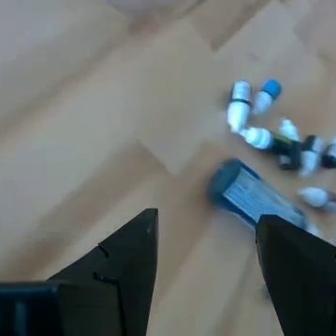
### Between the point at (57, 153) and the point at (220, 39), which is nearer the lens? Tell me briefly.
It's the point at (57, 153).

### Which is closer: the bottles seen at (283, 148), the point at (304, 14)? Tell me briefly.
It's the bottles seen at (283, 148).

### Given 0.3m, is the point at (29, 212) nearer the camera than that? Return a boolean.
true

